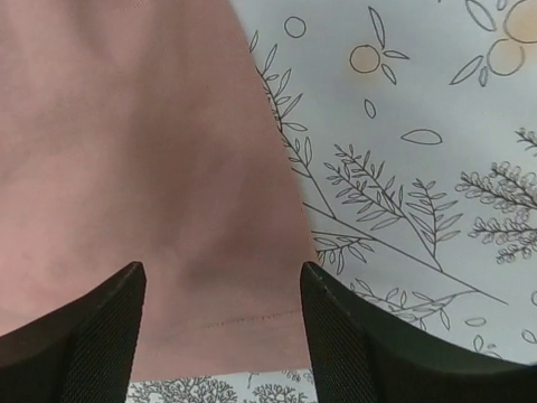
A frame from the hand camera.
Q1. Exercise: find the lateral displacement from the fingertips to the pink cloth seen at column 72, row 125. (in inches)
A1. 2.1 in left

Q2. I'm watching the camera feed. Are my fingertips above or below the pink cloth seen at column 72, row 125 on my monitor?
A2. below

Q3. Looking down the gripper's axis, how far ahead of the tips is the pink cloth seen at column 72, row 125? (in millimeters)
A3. 45 mm

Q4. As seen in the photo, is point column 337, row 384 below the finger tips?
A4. yes

